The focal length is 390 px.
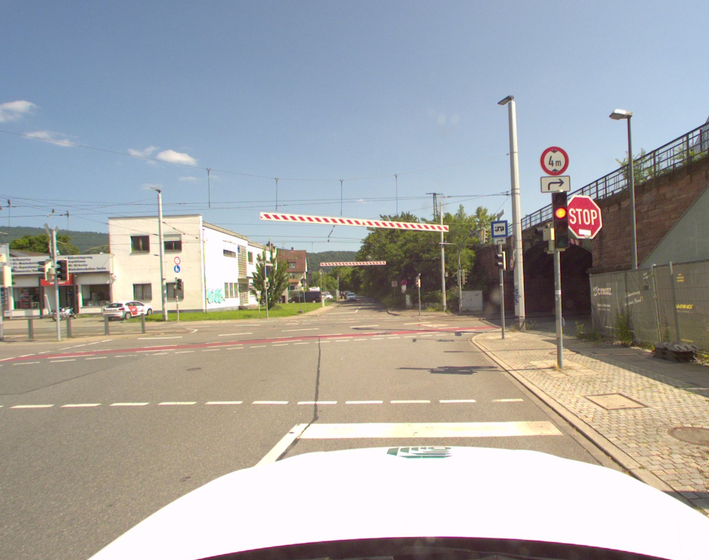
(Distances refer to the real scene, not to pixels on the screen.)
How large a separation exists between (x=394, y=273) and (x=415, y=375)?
33.3 m

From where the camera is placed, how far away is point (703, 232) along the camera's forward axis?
1114 cm

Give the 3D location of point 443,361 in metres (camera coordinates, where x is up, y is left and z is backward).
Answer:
(-1.96, -2.21, -9.34)

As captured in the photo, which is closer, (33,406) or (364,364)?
(33,406)

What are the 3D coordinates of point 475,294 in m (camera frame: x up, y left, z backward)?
(-1.24, -10.57, -32.81)

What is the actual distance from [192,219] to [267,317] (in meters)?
12.8

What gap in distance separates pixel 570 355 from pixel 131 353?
12.5 meters

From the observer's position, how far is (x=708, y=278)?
6.35 meters

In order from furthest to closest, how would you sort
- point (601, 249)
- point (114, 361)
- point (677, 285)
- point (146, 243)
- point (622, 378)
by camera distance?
point (146, 243), point (601, 249), point (114, 361), point (677, 285), point (622, 378)

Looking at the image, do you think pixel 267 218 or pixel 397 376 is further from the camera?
pixel 267 218

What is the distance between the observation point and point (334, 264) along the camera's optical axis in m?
33.1

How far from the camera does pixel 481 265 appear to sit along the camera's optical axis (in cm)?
3792

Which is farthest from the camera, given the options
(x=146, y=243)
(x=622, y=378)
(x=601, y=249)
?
(x=146, y=243)

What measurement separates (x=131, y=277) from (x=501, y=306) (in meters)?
32.8

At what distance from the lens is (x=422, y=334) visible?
1591 cm

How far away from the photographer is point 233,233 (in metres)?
44.7

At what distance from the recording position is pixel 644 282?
8.42m

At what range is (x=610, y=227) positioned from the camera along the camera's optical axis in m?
16.5

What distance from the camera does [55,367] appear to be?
10753 mm

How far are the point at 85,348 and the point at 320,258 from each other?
64.3 feet

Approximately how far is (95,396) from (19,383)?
2589mm

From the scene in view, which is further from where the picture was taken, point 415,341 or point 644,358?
point 415,341

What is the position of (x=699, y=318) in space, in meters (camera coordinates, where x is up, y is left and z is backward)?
(-0.71, -6.66, -6.67)
